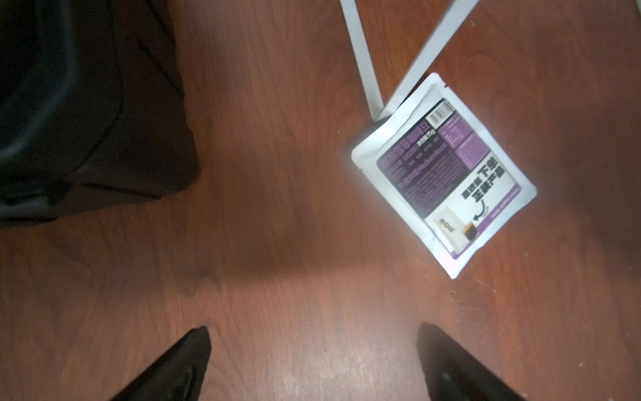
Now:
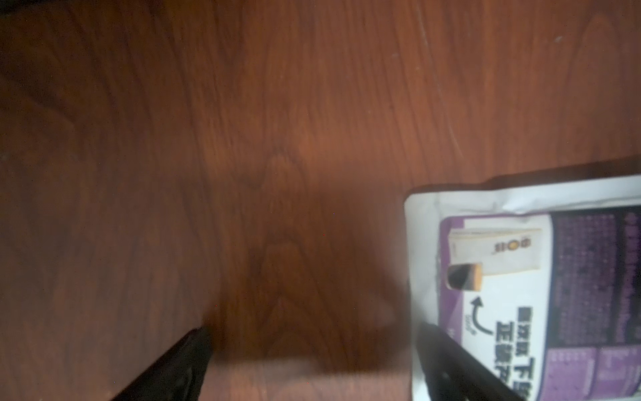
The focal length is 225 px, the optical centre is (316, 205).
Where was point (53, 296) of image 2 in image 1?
[65, 373]
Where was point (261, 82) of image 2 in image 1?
[196, 237]
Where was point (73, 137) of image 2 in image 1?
[91, 275]
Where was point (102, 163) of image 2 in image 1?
[105, 288]
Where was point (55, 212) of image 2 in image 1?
[74, 319]
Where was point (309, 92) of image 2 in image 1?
[221, 241]
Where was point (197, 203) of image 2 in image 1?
[158, 306]
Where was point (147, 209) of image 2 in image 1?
[129, 312]
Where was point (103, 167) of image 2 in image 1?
[106, 290]
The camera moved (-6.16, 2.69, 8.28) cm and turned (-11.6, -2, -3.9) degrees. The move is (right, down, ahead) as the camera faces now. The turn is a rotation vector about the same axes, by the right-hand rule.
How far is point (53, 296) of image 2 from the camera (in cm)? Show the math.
Match in image 1: (65, 373)
Lens distortion: small, but non-square pixels can throw off triangulation
Depth ≈ 9.3 cm
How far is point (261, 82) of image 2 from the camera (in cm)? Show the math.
Match in image 1: (196, 237)
Lens distortion: small, but non-square pixels can throw off triangulation
Depth ≈ 8.6 cm
